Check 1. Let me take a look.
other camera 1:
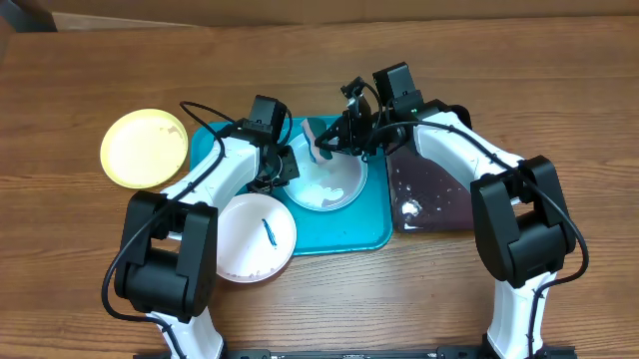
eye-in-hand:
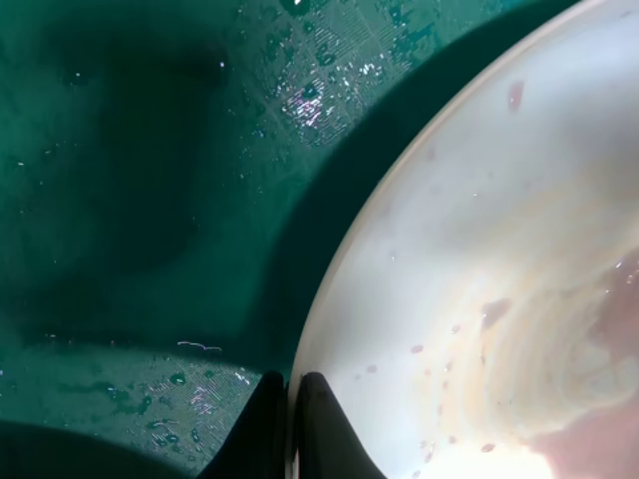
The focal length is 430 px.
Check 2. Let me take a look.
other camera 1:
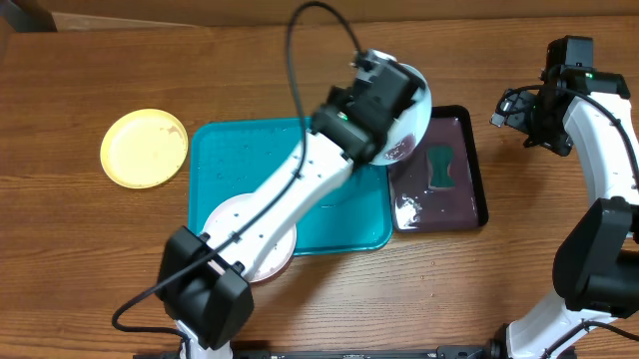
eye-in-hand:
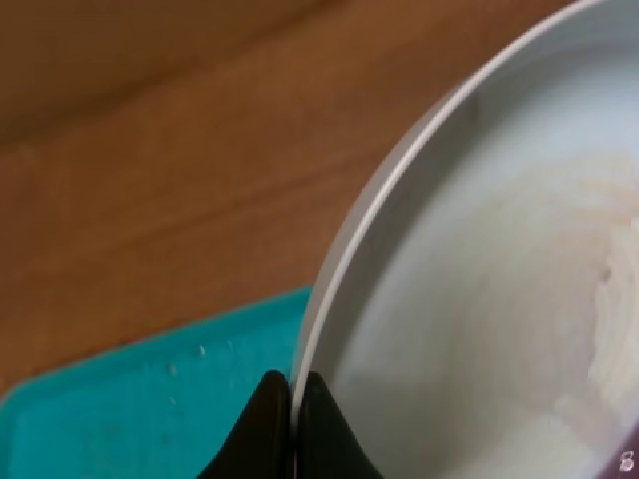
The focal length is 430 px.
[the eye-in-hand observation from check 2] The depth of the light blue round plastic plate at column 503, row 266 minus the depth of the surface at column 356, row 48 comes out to -25 cm.
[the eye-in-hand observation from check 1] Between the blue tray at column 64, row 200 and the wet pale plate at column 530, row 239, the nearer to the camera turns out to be the blue tray.
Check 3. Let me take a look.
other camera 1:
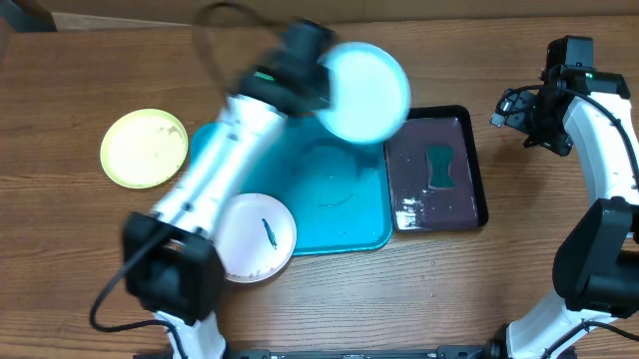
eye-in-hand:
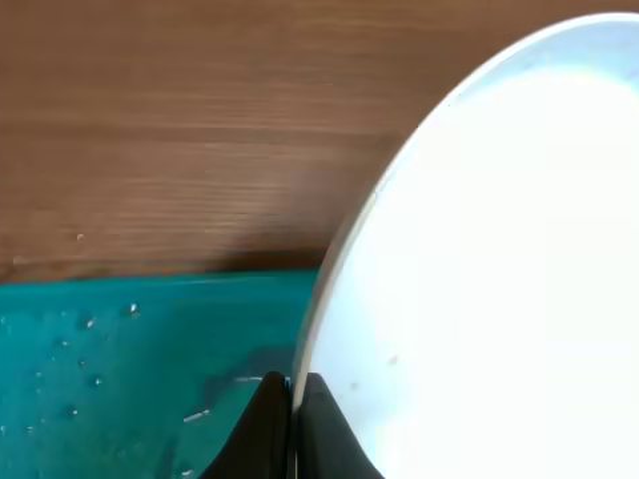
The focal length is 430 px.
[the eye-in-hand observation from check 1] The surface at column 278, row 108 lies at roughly 9 cm from the camera.
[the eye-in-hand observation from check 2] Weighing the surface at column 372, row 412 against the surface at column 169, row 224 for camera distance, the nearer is the surface at column 372, row 412.
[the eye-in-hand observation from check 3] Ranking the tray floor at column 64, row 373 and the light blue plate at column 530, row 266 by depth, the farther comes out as the tray floor.
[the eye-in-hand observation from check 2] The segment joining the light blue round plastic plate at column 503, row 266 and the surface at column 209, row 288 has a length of 26 cm.
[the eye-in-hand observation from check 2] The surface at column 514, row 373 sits 13 cm from the camera.
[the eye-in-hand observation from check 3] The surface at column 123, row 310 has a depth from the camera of 25 cm.
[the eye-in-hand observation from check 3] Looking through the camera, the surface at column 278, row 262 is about 29 cm away.
